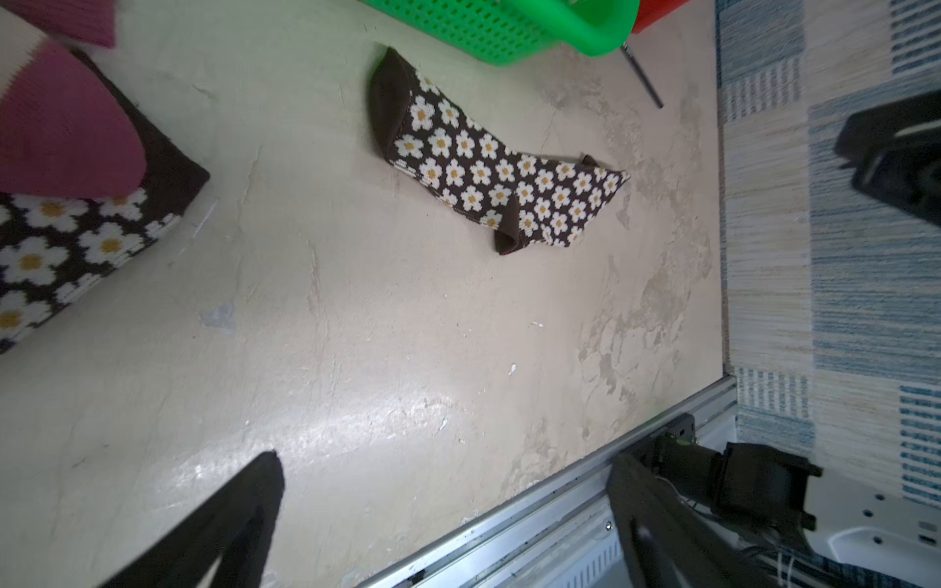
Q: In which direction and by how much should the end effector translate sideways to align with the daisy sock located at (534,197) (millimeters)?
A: right by 74 millimetres
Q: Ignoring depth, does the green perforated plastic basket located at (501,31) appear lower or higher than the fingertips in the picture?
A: higher
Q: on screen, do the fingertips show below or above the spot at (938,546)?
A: above
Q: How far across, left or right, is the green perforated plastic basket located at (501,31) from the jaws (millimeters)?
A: right by 32 millimetres
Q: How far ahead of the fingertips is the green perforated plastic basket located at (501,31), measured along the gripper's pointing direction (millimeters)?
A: 216 millimetres
